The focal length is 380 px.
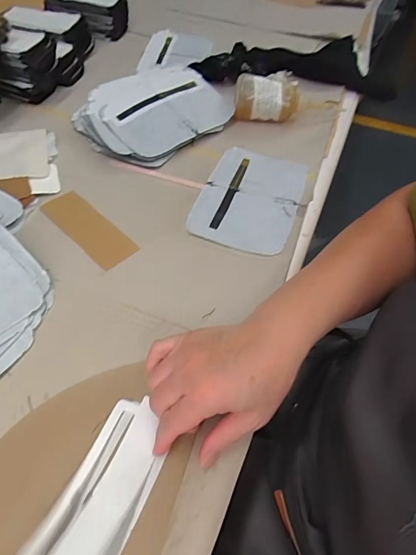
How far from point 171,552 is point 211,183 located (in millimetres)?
427

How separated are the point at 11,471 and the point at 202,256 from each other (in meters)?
0.28

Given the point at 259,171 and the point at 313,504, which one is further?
the point at 259,171

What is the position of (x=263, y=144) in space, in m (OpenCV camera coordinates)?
(0.089, -0.213, 0.610)

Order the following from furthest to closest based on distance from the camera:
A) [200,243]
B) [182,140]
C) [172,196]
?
[182,140] → [172,196] → [200,243]

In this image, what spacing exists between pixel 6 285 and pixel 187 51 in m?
0.64

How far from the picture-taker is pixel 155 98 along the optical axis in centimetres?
60.1

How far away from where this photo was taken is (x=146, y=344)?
0.38 m

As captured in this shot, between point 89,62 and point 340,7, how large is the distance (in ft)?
2.29

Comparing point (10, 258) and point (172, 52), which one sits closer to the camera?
point (10, 258)

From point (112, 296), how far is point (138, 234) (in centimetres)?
9.7

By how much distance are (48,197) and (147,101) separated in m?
0.23

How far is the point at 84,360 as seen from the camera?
0.37 m

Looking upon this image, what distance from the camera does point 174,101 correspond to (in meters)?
0.61

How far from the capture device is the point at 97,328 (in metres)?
0.39

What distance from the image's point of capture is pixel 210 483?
0.30 m

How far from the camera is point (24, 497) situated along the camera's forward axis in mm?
296

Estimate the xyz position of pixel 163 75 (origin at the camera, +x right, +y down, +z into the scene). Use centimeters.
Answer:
(-7.6, -34.0, 64.0)

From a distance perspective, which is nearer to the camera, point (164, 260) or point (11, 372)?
point (11, 372)

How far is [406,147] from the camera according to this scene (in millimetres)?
2303

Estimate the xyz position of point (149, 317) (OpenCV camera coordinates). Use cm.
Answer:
(-6.1, 4.2, 39.8)

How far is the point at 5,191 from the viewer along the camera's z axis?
0.50 metres

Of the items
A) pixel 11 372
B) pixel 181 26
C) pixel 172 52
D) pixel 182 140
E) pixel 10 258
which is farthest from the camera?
pixel 181 26
